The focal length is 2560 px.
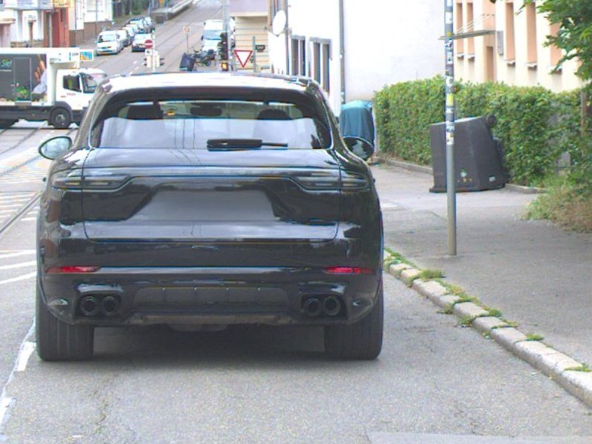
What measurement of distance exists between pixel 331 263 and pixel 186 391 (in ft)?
3.52

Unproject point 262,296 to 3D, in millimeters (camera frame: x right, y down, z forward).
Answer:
(-179, 391, 13564)

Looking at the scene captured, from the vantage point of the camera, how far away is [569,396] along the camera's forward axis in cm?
1332

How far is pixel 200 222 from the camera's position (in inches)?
534

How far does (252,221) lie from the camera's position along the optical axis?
1357 cm

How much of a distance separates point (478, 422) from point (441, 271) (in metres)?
8.57

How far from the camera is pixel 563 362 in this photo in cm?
1428

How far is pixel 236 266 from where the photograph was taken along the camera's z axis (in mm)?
13486

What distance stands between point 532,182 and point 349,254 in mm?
22127

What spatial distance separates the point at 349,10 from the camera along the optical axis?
68304 millimetres

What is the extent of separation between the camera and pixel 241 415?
40.0 feet

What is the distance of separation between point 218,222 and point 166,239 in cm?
29

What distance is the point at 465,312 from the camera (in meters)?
18.3

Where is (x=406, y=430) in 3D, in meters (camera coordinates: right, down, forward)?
(0.51, 0.95, 11.89)

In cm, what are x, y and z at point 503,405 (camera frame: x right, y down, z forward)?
(105, 92, 1299)

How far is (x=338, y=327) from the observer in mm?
14003

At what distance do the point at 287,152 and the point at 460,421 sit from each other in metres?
2.08
